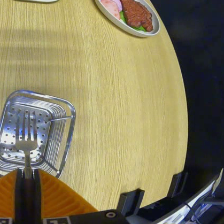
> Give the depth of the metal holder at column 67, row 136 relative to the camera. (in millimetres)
269 millimetres.
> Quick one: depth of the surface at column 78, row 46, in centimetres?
30.9 centimetres.
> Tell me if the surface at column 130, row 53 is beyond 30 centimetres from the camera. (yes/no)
Yes.
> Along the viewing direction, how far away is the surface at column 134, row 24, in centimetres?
36.4 centimetres.
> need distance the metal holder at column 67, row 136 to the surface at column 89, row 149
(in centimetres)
4.8 centimetres.
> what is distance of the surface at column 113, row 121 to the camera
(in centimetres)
32.0 centimetres.
